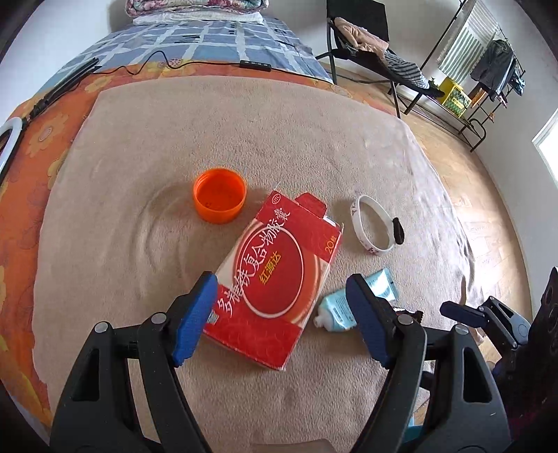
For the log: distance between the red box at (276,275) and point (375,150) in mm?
approximately 272 millimeters

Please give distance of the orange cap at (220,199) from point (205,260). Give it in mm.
approximately 58 millimeters

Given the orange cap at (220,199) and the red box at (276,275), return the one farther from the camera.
the orange cap

